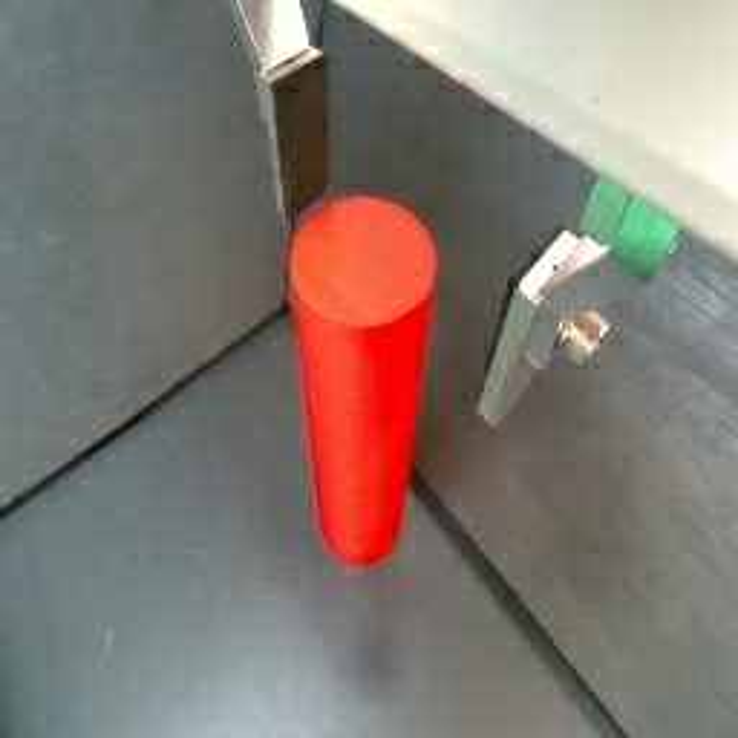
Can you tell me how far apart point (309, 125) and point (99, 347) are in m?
0.21

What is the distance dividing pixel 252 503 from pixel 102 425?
0.345ft

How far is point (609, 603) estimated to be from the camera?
0.21m

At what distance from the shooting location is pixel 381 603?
0.25m

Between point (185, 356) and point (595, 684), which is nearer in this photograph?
point (595, 684)

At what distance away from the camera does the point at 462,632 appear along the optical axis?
9.44 inches

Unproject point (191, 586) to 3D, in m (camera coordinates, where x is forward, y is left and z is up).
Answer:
(0.250, 0.094, -0.090)

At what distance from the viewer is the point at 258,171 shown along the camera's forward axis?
32.7 centimetres

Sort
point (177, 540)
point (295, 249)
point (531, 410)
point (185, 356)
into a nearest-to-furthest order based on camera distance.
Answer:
point (295, 249) → point (531, 410) → point (177, 540) → point (185, 356)

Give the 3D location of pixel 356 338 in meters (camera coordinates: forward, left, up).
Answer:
(0.143, 0.001, 0.008)

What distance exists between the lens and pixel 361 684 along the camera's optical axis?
22.8 centimetres

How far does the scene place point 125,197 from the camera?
0.940 feet

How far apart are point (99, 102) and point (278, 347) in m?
0.16

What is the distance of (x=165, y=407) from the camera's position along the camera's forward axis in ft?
1.00

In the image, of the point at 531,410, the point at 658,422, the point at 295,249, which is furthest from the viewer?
the point at 531,410

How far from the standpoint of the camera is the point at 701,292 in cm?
20.5

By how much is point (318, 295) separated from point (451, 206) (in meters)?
0.15

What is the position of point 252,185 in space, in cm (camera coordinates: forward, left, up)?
(32.6, 7.8, 10.1)

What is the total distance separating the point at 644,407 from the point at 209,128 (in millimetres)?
293

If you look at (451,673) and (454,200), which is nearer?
(451,673)

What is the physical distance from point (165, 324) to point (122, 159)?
0.268ft

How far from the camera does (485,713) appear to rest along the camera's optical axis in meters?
0.22

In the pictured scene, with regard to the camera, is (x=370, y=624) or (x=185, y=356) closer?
(x=370, y=624)
